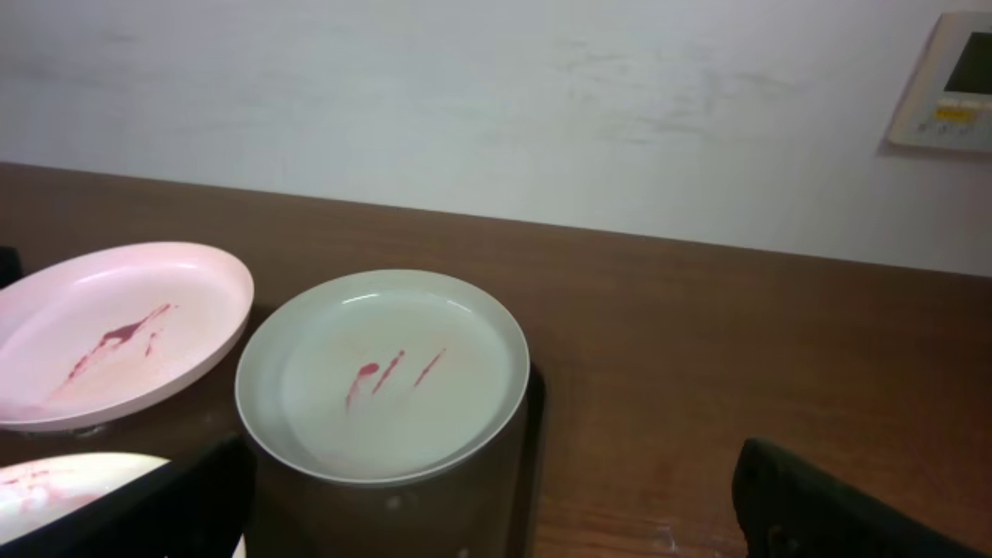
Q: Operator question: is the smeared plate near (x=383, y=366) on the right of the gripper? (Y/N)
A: N
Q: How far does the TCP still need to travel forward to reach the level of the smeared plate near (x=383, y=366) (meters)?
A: about 0.222 meters
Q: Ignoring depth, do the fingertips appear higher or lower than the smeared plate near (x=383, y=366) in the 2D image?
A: lower
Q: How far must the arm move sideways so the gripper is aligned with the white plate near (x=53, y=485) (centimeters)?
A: left by 22.2 centimeters
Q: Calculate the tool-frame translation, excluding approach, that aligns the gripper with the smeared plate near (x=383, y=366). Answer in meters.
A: left by 0.077 meters / down by 0.132 meters
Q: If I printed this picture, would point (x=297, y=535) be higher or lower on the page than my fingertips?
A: lower
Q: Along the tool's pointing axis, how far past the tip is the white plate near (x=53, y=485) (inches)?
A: about 4.4 inches
